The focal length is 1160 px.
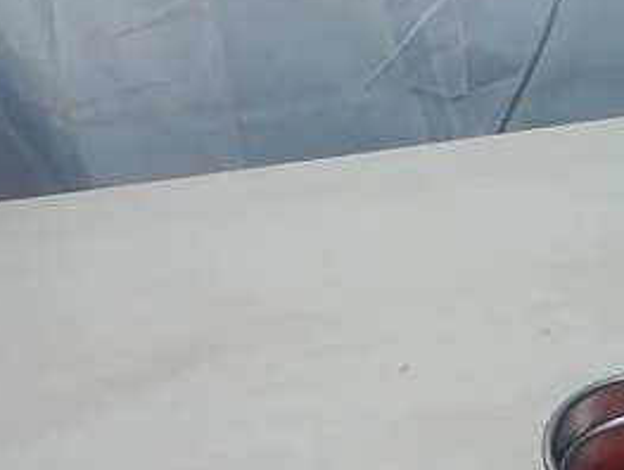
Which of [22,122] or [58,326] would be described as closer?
[58,326]

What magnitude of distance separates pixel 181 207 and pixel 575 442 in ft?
1.135

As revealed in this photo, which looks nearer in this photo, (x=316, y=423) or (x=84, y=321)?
(x=316, y=423)

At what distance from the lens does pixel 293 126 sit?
0.762m

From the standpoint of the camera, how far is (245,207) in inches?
25.19

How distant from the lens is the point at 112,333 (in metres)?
0.540

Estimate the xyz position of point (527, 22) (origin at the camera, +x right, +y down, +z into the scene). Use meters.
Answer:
(0.139, -0.137, 0.748)

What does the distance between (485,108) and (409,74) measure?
2.24 inches

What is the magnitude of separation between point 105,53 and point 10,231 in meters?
0.147

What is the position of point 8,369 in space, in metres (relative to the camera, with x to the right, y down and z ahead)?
(-0.130, 0.058, 0.524)

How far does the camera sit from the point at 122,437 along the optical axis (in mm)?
468

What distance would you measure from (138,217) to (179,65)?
13.7 centimetres

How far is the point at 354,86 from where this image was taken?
2.481ft

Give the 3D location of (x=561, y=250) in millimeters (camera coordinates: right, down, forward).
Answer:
(121, 7, 558)

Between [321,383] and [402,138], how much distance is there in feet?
1.057

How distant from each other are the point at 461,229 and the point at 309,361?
5.19 inches

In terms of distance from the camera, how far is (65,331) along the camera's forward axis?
54.7 cm

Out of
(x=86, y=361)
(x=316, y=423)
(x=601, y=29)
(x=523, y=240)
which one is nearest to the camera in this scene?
(x=316, y=423)

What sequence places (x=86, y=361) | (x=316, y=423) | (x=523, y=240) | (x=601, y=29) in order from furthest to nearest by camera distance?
1. (x=601, y=29)
2. (x=523, y=240)
3. (x=86, y=361)
4. (x=316, y=423)

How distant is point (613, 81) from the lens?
768mm

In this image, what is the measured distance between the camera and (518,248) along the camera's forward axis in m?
0.565

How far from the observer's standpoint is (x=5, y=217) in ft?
2.166

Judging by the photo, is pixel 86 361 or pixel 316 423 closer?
pixel 316 423
